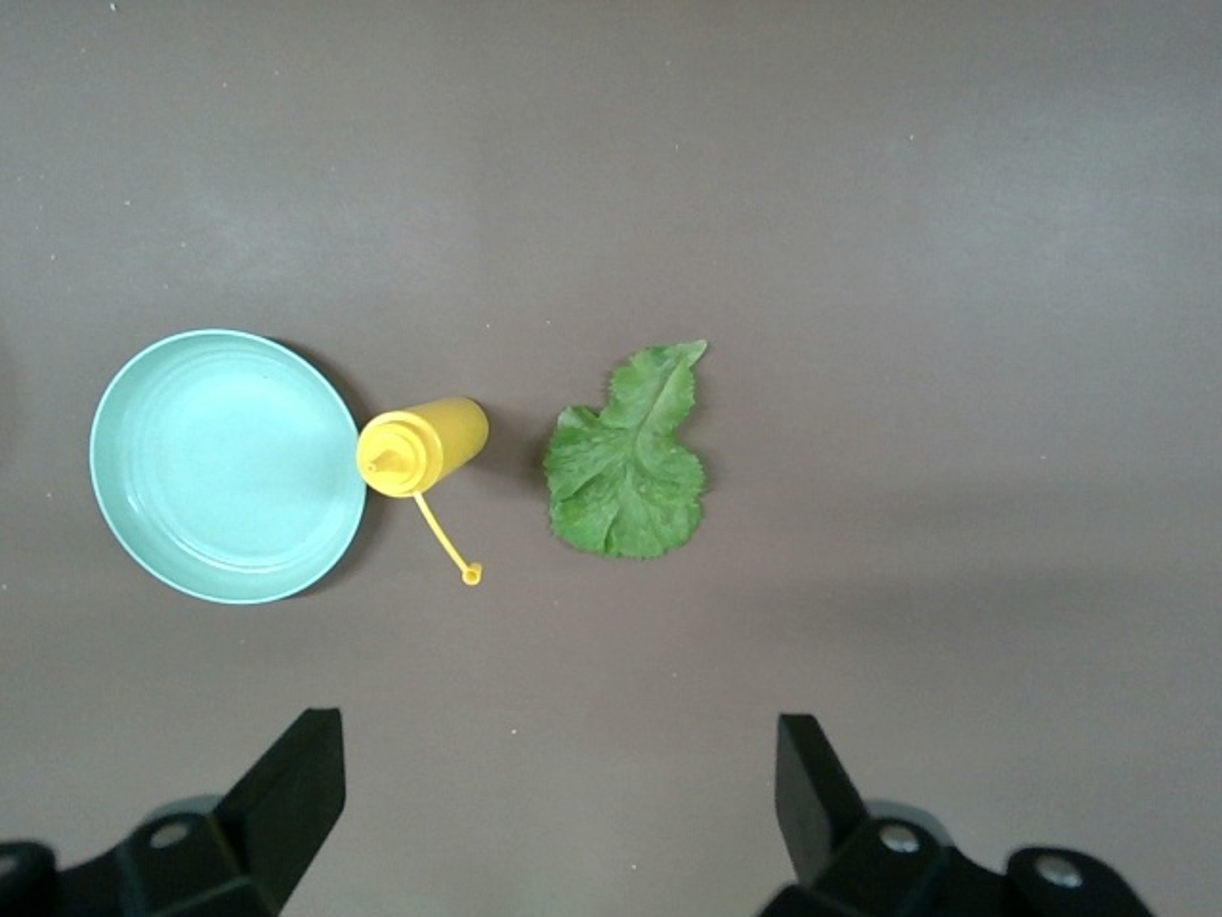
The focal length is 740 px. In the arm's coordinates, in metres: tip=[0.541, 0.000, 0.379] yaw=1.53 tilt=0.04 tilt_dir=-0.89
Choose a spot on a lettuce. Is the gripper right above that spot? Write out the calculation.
Lettuce: pixel (629, 459)
Spot straight below the gripper: (610, 471)
Offset right in the picture ≈ 0.014 m
Offset up in the picture ≈ 0.009 m
Picture right, in the arm's axes = (cos(yaw), sin(yaw)) = (cos(1.53), sin(1.53)) = (0.041, 0.999)
Picture up, in the arm's axes = (-sin(yaw), cos(yaw)) = (-0.999, 0.041)
Move = offset right * picture right + offset up * picture up = 0.014 * (0.041, 0.999) + 0.009 * (-0.999, 0.041) = (-0.008, 0.014) m
Target = tip + move = (0.541, 0.000) + (-0.008, 0.014) = (0.533, 0.014) m
Length of the move = sqrt((-0.008)^2 + 0.014^2) = 0.016 m
Lined up (within 0.02 m)? 0.016 < 0.02, so yes
